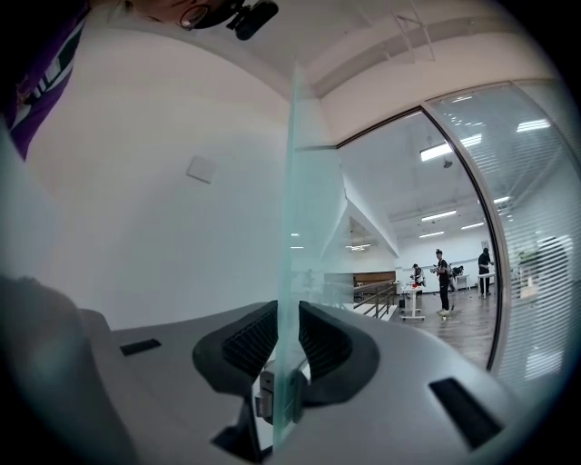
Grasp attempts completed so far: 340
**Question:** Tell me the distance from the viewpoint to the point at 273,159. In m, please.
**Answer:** 0.659

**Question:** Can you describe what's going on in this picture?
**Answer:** A wide fisheye view shows a black two-jawed gripper on a grey body, with a greenish translucent panel standing upright between the jaws. A plain white wall fills the left side, and on the right a framed opening looks into a bright room where a few people in dark clothes are standing. Part of a person in purple clothing shows at the upper left edge.

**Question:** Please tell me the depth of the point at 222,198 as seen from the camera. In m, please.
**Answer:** 0.450

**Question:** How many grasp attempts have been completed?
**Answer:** 340 grasp attempts

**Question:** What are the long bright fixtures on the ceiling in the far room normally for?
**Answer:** Lighting the room

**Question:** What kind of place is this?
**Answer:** A bright indoor workspace

